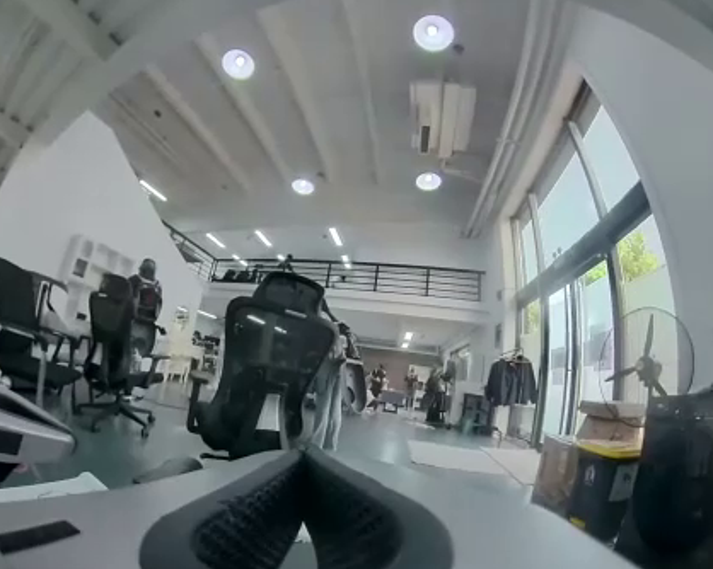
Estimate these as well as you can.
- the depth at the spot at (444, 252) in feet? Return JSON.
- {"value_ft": 24.3}
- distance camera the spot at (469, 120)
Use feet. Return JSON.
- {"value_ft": 15.5}
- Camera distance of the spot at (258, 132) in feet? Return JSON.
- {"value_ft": 18.8}
